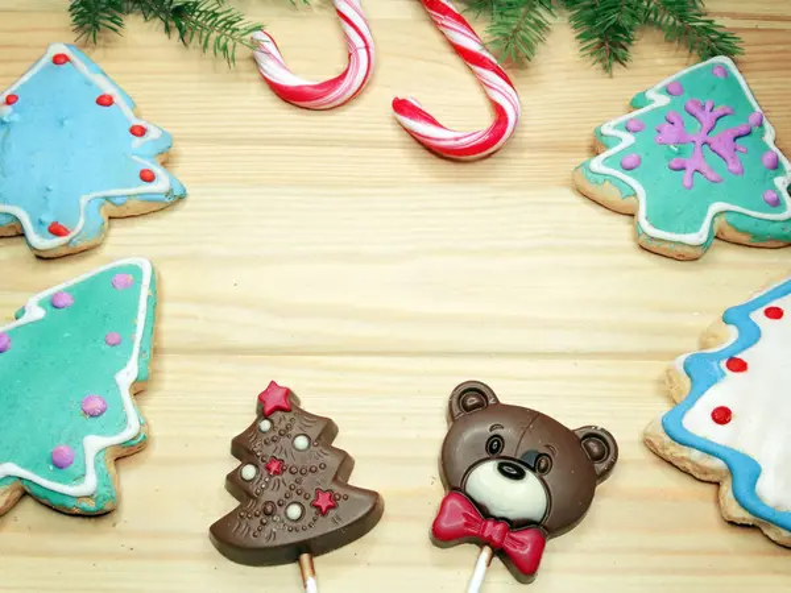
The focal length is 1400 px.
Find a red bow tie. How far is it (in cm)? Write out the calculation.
Location: (488, 533)
Opposite edges: (439, 511), (541, 555)
Apparent size = √((541 − 439)² + (555 − 511)²) = 111 px
Real size ≈ 3.5 cm
Distance = focal length × real size / apparent size = 1400 × 3.5 / 111 = 44.1 cm
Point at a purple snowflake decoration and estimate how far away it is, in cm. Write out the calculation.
Location: (703, 139)
Opposite edges: (659, 124), (742, 166)
Apparent size = √((742 − 659)² + (166 − 124)²) = 93 px
Real size ≈ 3.5 cm
Distance = focal length × real size / apparent size = 1400 × 3.5 / 93 = 52.7 cm
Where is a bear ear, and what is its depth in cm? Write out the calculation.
Location: (599, 450)
Opposite edges: (588, 426), (609, 473)
Apparent size = √((609 − 588)² + (473 − 426)²) = 51 px
Real size ≈ 1.7 cm
Distance = focal length × real size / apparent size = 1400 × 1.7 / 51 = 46.7 cm
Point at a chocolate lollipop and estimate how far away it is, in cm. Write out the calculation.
Location: (513, 479)
Opposite edges: (468, 589), (545, 415)
Apparent size = √((545 − 468)² + (589 − 415)²) = 190 px
Real size ≈ 6.0 cm
Distance = focal length × real size / apparent size = 1400 × 6.0 / 190 = 44.2 cm
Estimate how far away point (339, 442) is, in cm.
46.8
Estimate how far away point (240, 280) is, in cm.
49.9
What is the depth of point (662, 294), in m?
0.503
